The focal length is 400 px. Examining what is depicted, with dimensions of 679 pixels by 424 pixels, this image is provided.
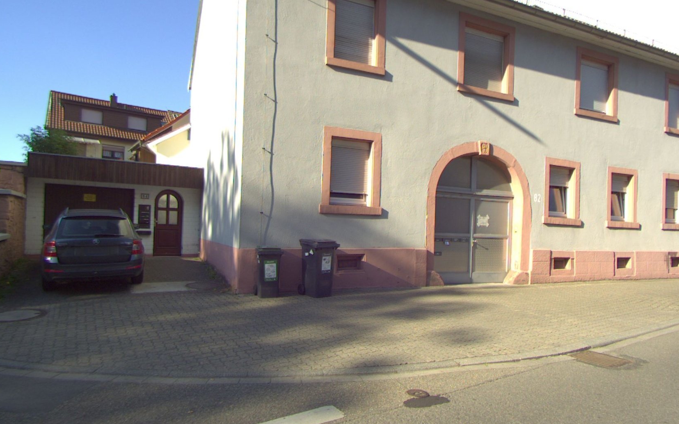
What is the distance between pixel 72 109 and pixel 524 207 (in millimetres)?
32127

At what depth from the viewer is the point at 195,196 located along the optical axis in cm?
1286

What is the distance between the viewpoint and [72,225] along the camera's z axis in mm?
6842

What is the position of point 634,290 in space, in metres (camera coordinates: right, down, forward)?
(6.69, 1.71, 9.35)

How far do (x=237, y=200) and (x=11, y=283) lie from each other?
13.9ft

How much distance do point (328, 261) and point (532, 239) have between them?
6.20 m

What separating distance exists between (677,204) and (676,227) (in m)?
0.76

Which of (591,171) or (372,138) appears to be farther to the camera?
(591,171)

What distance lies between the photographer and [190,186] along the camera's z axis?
1276cm

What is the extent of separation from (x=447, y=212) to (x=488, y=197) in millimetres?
1347

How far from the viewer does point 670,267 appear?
1341 cm

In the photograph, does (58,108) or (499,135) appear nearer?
(499,135)

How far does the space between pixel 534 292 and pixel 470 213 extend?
8.46 ft

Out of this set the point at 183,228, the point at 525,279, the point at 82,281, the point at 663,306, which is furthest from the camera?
the point at 183,228

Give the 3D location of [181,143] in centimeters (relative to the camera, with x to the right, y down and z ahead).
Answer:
(-629, -261, 1595)

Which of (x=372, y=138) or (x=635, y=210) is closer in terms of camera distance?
(x=372, y=138)

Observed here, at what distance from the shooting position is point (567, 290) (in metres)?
9.22

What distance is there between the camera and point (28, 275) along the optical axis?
7.73 metres

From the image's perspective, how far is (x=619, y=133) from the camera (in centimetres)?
1250

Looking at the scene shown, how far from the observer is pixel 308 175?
8363mm

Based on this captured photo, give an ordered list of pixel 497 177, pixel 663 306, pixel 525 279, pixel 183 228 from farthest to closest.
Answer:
pixel 183 228
pixel 497 177
pixel 525 279
pixel 663 306

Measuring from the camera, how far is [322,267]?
7.75m

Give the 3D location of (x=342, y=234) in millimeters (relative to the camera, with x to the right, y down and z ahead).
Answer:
(55, 465, 8665)
